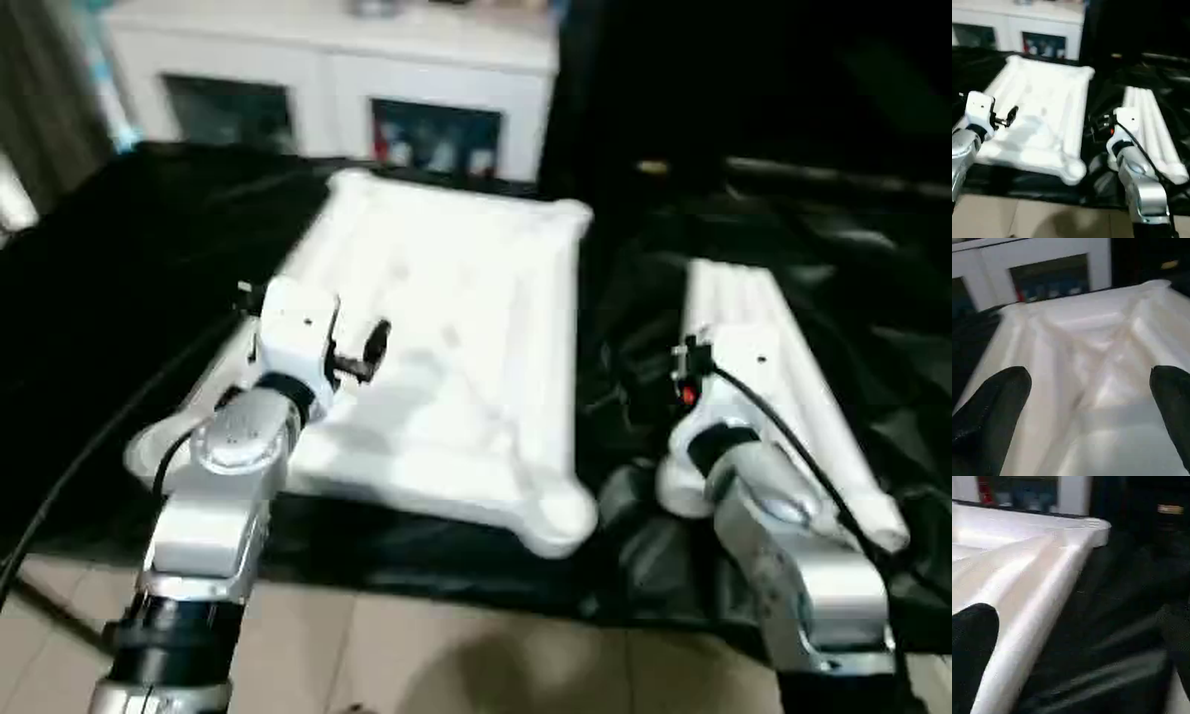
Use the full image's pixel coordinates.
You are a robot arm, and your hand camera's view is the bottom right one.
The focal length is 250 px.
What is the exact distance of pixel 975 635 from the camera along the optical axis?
0.254 feet

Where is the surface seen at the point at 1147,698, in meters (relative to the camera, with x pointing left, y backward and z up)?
(-0.055, -0.180, -0.075)

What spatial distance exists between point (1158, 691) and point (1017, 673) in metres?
0.105

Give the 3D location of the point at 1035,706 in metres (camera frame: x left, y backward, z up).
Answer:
(0.025, -0.172, -0.078)

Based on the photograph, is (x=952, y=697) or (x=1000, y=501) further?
(x=1000, y=501)

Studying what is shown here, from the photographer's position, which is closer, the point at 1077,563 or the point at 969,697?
the point at 969,697

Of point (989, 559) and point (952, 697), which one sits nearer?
point (952, 697)

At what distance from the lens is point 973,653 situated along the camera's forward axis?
76 mm

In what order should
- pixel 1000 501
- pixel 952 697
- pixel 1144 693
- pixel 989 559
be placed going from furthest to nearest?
pixel 1000 501 > pixel 989 559 > pixel 1144 693 > pixel 952 697

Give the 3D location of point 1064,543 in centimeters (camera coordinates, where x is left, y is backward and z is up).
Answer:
(1.0, -37.4, 7.8)

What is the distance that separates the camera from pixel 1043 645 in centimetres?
22.7

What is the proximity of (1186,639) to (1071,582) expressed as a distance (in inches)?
8.85

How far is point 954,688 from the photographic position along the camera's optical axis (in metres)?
0.064

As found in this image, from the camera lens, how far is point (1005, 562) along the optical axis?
1.054 ft

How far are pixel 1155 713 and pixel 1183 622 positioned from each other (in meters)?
0.113

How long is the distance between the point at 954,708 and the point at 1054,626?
0.178 metres

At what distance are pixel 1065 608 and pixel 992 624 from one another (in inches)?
7.04

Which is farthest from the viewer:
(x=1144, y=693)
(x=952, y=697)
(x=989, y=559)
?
(x=989, y=559)

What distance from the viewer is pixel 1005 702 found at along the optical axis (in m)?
0.167

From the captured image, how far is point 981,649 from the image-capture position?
3.18 inches

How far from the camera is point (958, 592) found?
0.862 ft

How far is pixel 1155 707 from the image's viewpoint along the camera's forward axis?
0.175 m

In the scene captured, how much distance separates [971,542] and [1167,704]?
0.371m
